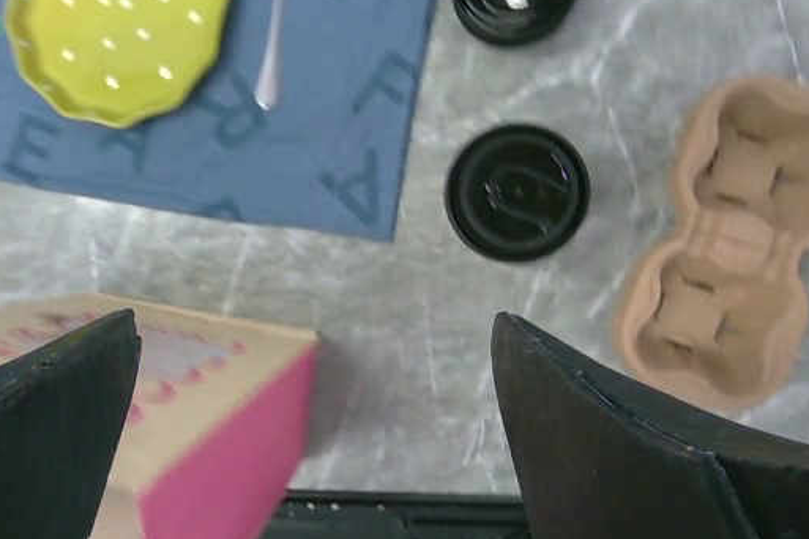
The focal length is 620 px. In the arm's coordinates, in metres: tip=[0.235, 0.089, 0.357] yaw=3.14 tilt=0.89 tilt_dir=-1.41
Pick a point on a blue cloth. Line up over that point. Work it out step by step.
Blue cloth: pixel (316, 161)
Going straight down, the gripper lands at: (416, 274)
Error right in the picture ≈ -0.079 m
Error up in the picture ≈ 0.090 m
Picture right, in the arm's axes = (cos(yaw), sin(yaw)) = (cos(3.14), sin(3.14)) = (-1.000, 0.002)
Picture up, in the arm's axes = (-sin(yaw), cos(yaw)) = (-0.002, -1.000)
Move = error right · picture right + error up · picture up = -0.079 · (-1.000, 0.002) + 0.090 · (-0.002, -1.000) = (0.079, -0.090) m
Goal = tip + move = (0.235, 0.089) + (0.079, -0.090) = (0.314, -0.001) m
Length of the move = √(0.079² + (-0.090)²) = 0.120 m
Lined up before the move (within 0.02 m)? 0.120 ≥ 0.02, so no
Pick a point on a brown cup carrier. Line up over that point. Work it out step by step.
Brown cup carrier: pixel (712, 317)
Going straight down, the gripper lands at: (416, 274)
Error right in the picture ≈ 0.210 m
Error up in the picture ≈ -0.029 m
Picture right, in the arm's axes = (cos(yaw), sin(yaw)) = (cos(3.14), sin(3.14)) = (-1.000, 0.002)
Picture up, in the arm's axes = (-sin(yaw), cos(yaw)) = (-0.002, -1.000)
Move = error right · picture right + error up · picture up = 0.210 · (-1.000, 0.002) + (-0.029) · (-0.002, -1.000) = (-0.210, 0.029) m
Goal = tip + move = (0.235, 0.089) + (-0.210, 0.029) = (0.025, 0.118) m
Length of the move = √((-0.210)² + 0.029²) = 0.212 m
Lined up before the move (within 0.02 m)? 0.212 ≥ 0.02, so no
